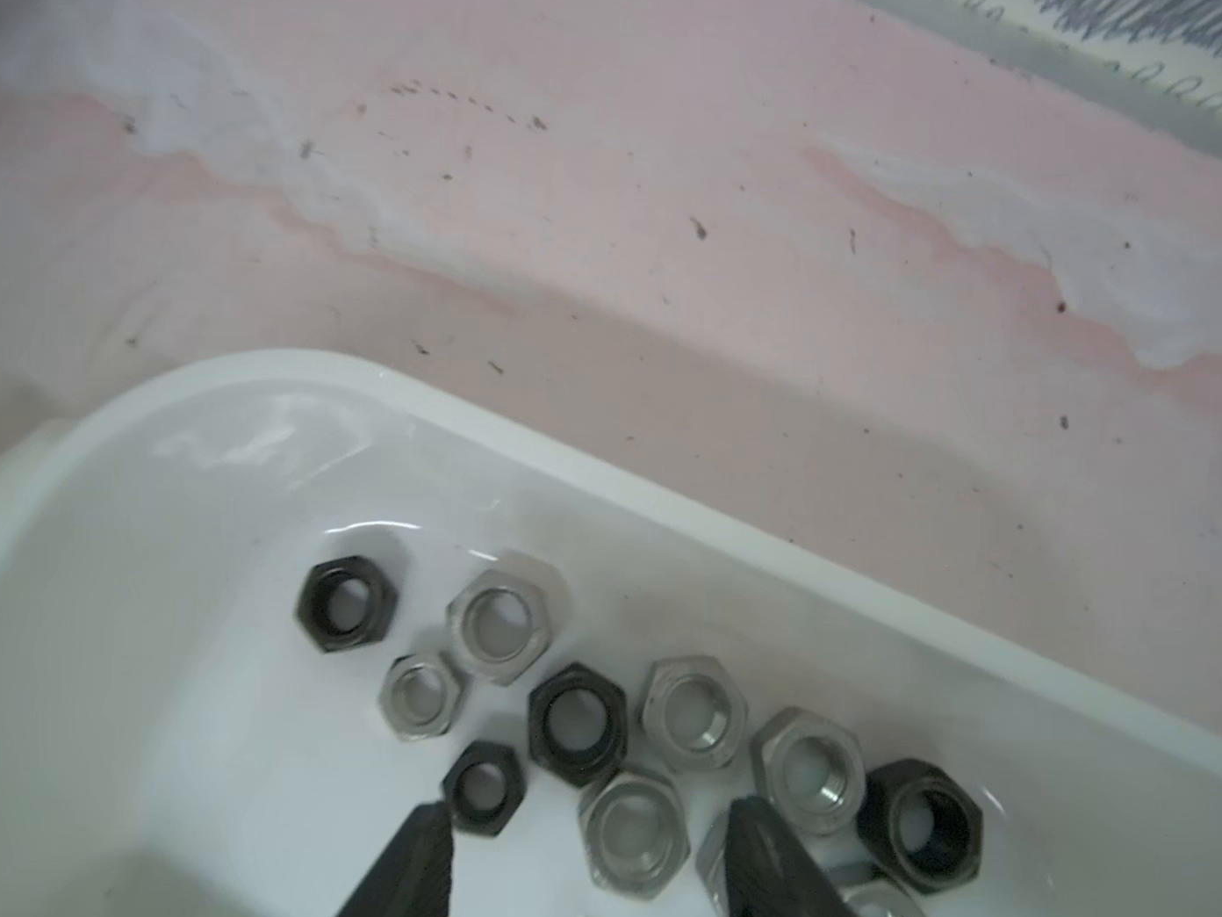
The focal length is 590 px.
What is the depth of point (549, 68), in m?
0.201
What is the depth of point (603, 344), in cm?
17.8
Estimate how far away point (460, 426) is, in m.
0.101
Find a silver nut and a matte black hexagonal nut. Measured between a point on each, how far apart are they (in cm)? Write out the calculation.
Silver nut: pixel (693, 718), depth ≈ 15.1 cm
Matte black hexagonal nut: pixel (934, 868), depth ≈ 13.7 cm
Difference in the image plane ≈ 6.0 cm
Depth difference = 15.1 − 13.7 = 1.4 cm
Distance = √(difference in the image plane² + depth difference²) = √(6.0² + 1.4²) = 6.2 cm
